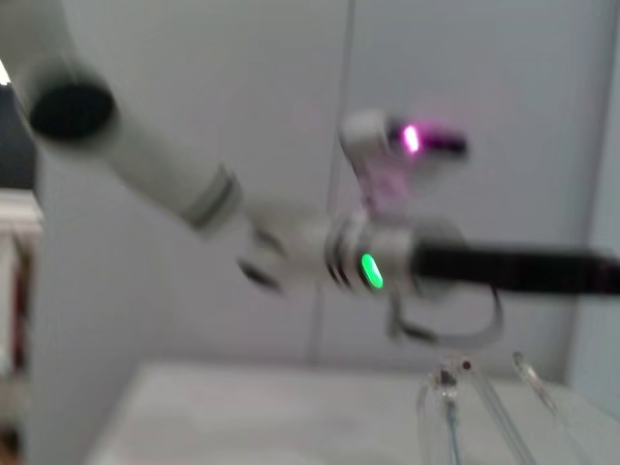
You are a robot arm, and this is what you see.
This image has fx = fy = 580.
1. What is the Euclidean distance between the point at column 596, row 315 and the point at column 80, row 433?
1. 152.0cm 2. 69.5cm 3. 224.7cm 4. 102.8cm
2
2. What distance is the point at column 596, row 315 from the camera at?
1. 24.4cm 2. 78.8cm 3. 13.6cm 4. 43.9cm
2
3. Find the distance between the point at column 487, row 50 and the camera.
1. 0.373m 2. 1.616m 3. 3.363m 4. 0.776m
4
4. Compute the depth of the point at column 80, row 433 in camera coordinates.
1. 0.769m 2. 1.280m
1
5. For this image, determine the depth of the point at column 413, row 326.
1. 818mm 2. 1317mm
1
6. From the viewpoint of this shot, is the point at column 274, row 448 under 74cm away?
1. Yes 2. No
1
